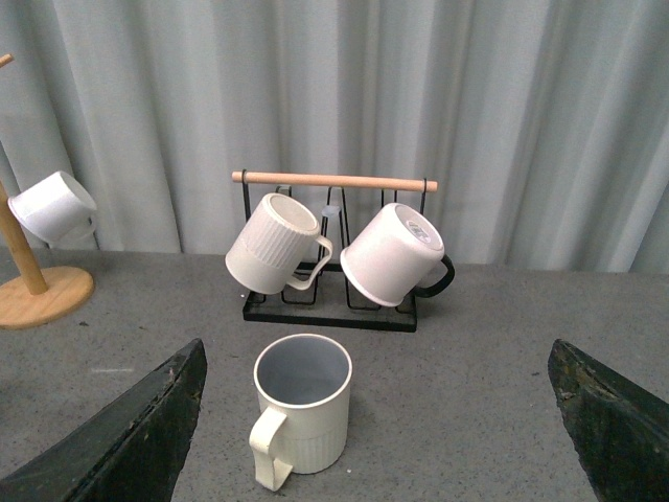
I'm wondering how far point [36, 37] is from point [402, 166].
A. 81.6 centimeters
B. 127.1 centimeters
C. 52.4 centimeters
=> C
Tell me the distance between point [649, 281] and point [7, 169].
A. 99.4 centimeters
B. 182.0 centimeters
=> A
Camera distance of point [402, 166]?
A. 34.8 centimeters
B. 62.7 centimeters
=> B
